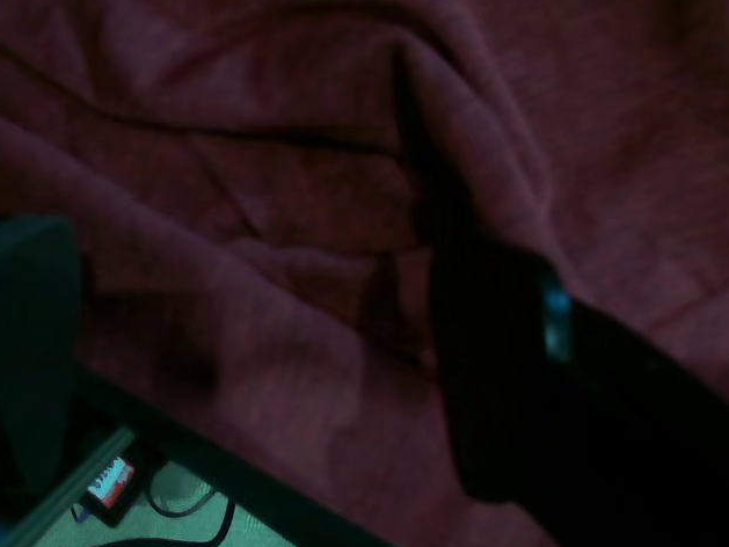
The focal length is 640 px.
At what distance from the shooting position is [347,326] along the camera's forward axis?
0.509 ft

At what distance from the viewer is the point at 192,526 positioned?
3.051 ft

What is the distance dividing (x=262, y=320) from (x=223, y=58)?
0.062m

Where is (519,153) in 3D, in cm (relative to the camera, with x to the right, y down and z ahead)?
(3.3, -2.6, 15.0)

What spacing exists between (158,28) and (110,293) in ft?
0.207

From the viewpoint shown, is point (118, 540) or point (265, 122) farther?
point (118, 540)

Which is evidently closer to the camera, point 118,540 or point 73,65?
point 73,65

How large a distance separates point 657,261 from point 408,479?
7.5cm

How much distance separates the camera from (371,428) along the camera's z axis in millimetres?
155

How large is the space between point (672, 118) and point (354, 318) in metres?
0.080

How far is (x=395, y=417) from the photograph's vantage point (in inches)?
6.13

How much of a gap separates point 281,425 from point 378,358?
2.9cm

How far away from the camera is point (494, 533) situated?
0.525 ft

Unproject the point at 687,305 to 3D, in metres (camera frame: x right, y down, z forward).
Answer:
(0.071, 0.008, 0.158)

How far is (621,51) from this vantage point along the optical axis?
0.154 metres

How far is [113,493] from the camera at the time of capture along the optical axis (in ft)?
2.644

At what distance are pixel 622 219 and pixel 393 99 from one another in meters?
0.058

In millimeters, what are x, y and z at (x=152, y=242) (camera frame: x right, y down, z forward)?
(-50, -7, 144)

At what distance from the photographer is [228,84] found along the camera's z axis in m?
0.147

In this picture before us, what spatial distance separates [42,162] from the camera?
14.3 centimetres

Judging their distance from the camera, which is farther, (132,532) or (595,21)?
(132,532)
